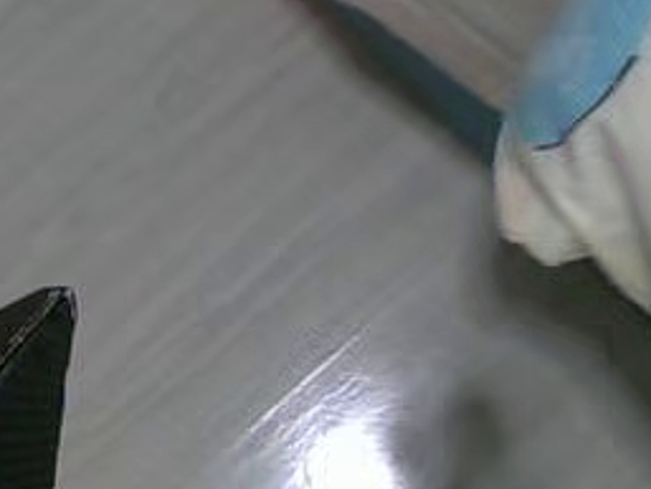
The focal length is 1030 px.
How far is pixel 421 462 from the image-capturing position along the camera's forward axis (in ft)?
2.393

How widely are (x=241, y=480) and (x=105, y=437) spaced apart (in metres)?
0.107

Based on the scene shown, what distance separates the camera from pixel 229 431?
2.419 ft

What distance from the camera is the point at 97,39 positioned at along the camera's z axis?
0.814m

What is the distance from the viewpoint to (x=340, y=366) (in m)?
0.746

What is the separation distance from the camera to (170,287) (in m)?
0.760

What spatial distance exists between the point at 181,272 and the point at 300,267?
0.291ft

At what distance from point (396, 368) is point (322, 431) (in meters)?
0.069

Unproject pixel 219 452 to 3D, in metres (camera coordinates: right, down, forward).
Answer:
(-0.076, 0.147, 0.735)

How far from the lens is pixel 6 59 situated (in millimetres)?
813

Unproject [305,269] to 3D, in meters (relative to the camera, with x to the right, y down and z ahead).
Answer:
(-0.016, 0.018, 0.760)

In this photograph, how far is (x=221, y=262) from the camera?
0.762m

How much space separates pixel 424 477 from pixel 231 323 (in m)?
0.174

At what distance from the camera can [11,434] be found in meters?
0.087

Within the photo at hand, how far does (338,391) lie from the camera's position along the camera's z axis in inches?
29.21

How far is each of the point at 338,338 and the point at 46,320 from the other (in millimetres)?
651

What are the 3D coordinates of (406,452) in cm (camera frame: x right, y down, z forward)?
(5.6, 14.5, 73.1)

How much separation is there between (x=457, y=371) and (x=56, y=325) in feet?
2.154
